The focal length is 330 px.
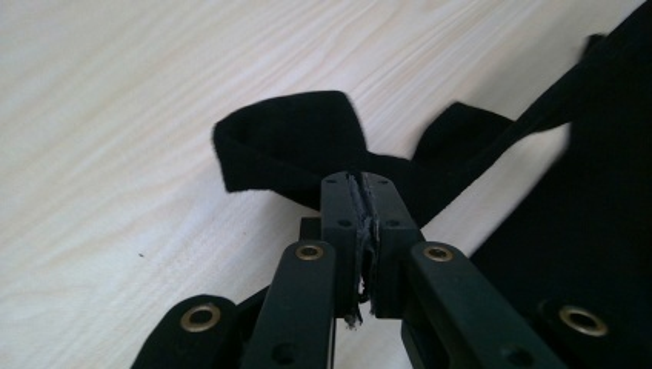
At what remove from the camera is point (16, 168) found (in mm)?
176

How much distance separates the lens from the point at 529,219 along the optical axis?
170 millimetres

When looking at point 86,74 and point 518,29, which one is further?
point 518,29

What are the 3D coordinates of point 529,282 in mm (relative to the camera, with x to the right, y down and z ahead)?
(95, 46, 155)

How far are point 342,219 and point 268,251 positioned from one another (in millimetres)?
87

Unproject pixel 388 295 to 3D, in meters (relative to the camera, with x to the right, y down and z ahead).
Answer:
(0.015, 0.027, 0.080)

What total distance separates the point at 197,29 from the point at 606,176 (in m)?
0.262

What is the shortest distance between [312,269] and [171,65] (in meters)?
0.194

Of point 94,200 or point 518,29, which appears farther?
point 518,29

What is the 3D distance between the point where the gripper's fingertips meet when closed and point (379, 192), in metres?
0.019

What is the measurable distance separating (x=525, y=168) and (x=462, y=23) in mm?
113

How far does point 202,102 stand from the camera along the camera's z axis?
0.197 m

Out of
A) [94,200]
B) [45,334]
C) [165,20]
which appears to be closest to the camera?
[45,334]

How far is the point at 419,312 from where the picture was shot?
2.81 inches

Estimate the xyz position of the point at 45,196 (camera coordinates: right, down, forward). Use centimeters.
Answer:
(-14.4, 0.6, 17.0)

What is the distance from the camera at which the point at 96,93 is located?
0.199m

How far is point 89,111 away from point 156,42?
6.1 centimetres

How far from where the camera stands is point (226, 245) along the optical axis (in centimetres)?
16.2

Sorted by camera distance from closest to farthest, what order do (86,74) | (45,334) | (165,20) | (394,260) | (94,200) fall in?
(394,260) < (45,334) < (94,200) < (86,74) < (165,20)

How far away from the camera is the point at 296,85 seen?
0.204 metres

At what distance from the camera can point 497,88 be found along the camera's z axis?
20.7 cm

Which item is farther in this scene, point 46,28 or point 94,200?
point 46,28

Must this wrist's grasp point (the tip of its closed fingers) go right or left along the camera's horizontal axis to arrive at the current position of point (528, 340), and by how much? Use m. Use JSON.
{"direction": "right", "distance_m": 0.020}

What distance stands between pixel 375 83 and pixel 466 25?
8.5 cm

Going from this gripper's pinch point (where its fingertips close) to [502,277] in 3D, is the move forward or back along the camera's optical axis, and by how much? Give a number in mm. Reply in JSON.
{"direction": "forward", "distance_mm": 42}

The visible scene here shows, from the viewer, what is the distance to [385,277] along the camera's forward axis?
0.079 meters

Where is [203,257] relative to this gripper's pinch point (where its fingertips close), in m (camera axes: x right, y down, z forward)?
(-0.068, 0.027, 0.046)
